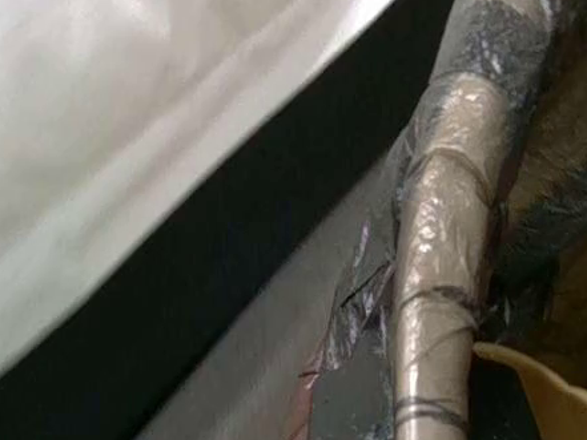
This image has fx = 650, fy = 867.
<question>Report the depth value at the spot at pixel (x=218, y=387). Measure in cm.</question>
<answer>around 45.4 cm</answer>
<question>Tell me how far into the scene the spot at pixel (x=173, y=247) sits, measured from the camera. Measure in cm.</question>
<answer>around 40.0 cm</answer>
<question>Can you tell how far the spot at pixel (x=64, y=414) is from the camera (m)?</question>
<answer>around 0.376 m</answer>
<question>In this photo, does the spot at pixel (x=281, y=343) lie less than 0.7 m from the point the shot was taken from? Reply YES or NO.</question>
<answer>YES</answer>
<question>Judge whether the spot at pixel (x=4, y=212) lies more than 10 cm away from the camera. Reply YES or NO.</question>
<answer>YES</answer>
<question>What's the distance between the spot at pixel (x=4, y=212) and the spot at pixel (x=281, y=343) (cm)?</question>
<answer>around 24.7 cm</answer>
